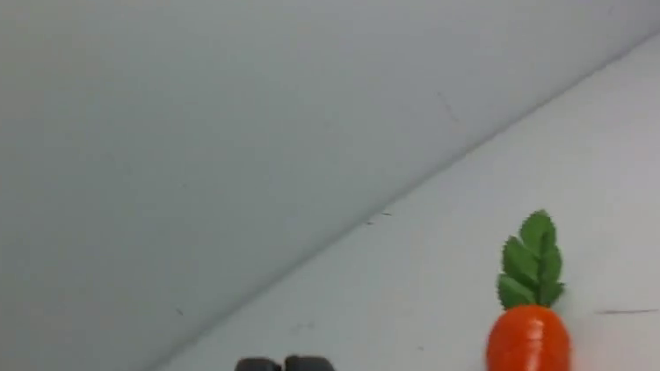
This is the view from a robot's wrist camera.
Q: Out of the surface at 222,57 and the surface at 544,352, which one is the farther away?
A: surface at 222,57
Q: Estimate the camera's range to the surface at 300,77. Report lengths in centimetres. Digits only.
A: 72.6
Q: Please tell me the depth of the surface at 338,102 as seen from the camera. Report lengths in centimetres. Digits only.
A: 74.0
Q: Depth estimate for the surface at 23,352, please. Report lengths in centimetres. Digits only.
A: 77.2
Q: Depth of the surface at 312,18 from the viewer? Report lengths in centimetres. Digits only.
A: 71.0
